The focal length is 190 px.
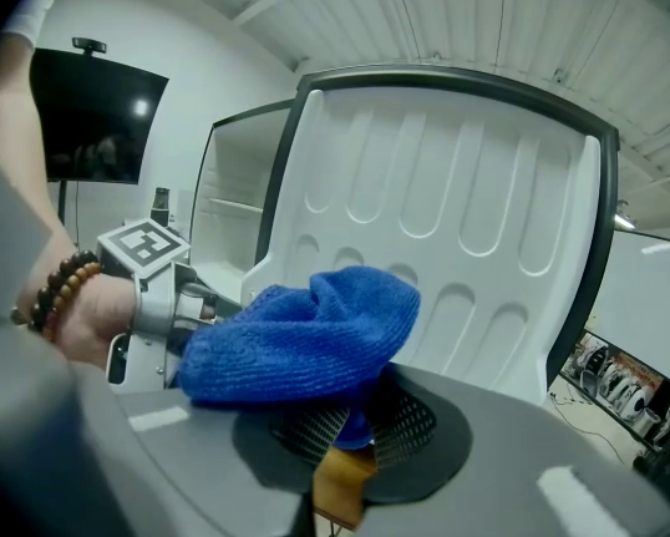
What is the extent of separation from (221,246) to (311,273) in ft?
1.619

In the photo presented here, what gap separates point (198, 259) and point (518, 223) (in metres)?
0.721

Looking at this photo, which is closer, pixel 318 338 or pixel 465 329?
pixel 318 338

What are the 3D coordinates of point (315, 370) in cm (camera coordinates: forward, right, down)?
(6.6, -0.8, 3.8)

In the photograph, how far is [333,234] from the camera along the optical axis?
217mm

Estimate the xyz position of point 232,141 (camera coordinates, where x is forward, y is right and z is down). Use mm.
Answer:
(473, -315, -374)

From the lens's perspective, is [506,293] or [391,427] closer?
[391,427]

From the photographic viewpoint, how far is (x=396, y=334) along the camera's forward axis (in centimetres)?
7.3

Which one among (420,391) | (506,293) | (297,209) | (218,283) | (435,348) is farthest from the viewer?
(218,283)

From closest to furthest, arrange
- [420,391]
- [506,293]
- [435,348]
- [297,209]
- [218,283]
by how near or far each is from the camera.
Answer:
1. [420,391]
2. [506,293]
3. [435,348]
4. [297,209]
5. [218,283]

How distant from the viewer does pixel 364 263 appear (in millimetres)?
203

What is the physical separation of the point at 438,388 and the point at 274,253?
224mm

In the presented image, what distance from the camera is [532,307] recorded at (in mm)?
123

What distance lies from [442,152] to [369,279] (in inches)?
6.36

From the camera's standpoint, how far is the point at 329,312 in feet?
0.268

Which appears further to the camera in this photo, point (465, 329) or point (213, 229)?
point (213, 229)

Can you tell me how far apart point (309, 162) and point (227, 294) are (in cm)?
38.3

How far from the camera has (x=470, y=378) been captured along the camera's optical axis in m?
0.159

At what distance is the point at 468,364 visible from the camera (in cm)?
15.9

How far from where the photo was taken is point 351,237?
207 mm

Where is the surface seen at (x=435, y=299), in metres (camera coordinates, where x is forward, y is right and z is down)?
(0.172, 0.101, 0.032)

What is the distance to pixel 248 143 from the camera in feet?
1.611

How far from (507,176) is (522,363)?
0.637 ft
